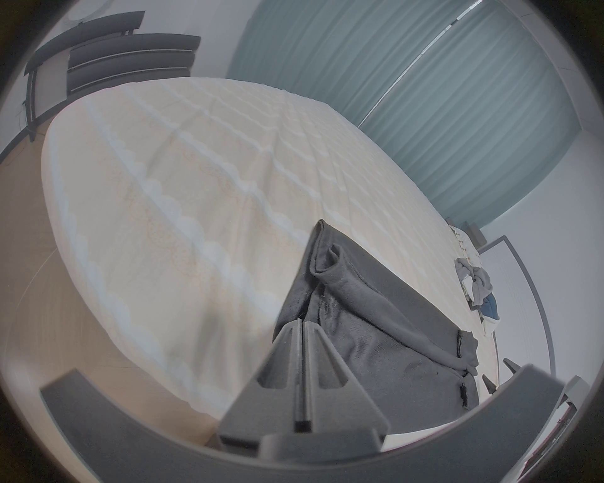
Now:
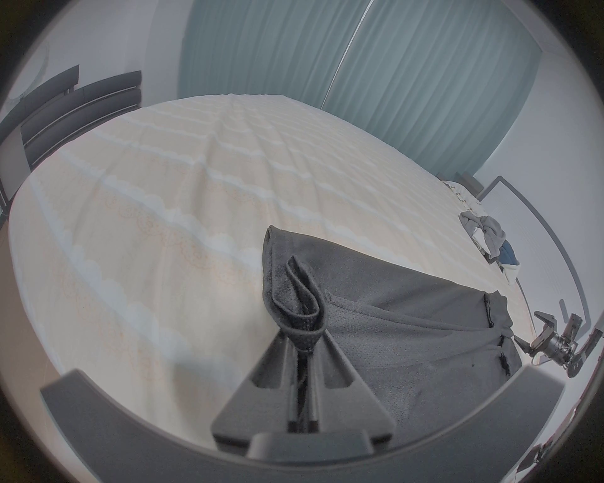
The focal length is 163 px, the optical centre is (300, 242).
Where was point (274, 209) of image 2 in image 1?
[320, 208]
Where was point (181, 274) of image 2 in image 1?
[253, 232]
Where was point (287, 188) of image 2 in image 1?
[328, 194]
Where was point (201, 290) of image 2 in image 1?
[267, 247]
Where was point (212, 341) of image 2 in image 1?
[270, 284]
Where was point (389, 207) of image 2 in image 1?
[398, 233]
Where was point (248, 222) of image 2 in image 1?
[301, 211]
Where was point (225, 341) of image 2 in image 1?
[278, 287]
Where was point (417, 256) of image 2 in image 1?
[410, 277]
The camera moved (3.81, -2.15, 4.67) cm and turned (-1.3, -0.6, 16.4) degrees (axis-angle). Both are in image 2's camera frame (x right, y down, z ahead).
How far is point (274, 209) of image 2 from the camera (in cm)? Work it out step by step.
Match in image 1: (320, 208)
Lens distortion: small
Without the rotation = (320, 208) rotated by (1.3, 0.6, -16.4) degrees = (311, 200)
Parallax in x = 311 − 274 = 37 px
Pixels from centre = 311 − 300 = 11 px
Depth = (focal length × move right − pixels from centre × move ahead) / parallax = (163 × 3.81 − 11 × 4.67) / 37 = (621.03 − 51.37) / 37 = 569.66 / 37 = 15.4 cm
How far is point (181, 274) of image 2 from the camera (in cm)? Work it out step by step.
Match in image 1: (253, 232)
Lens distortion: too large to triangulate
Depth by eye ≈ 9.2 cm
